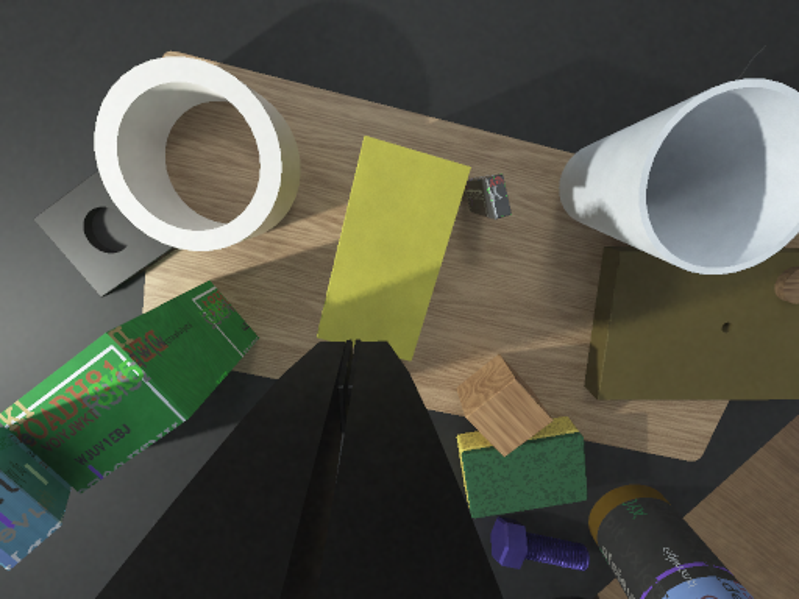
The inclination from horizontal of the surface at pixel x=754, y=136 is 84°.
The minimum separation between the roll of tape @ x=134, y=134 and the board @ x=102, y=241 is 0.006 m.
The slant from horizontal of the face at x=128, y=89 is 1°.
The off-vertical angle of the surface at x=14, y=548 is 45°.
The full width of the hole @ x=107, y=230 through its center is 0.030 m.
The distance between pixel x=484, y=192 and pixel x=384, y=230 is 0.057 m.
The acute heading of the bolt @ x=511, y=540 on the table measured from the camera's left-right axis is 15°.
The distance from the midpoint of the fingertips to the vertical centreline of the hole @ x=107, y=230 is 0.176 m.
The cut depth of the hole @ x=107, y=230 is 0.008 m.
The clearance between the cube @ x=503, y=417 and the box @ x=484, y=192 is 0.107 m.
